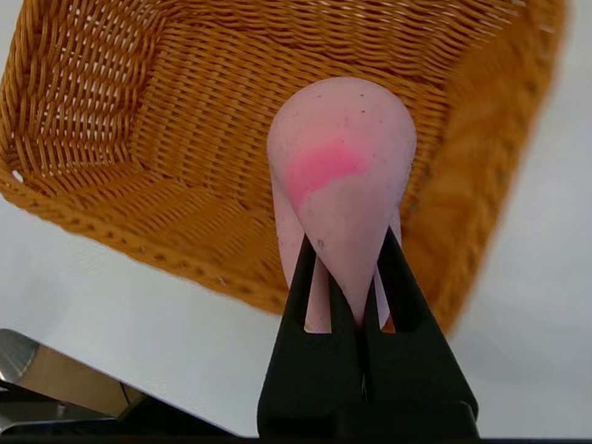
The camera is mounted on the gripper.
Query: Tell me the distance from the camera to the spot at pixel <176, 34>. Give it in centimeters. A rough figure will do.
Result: 31
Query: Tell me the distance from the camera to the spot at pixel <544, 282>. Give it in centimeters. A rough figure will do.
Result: 26
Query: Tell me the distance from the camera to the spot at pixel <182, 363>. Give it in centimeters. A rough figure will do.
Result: 32
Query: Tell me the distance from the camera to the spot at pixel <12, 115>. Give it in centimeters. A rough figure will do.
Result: 25
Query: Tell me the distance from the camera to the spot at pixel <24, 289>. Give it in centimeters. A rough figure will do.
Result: 36
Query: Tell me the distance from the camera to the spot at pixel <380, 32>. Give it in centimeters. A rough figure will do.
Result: 24
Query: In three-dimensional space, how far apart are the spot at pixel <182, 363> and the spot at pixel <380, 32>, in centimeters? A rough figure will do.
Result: 28
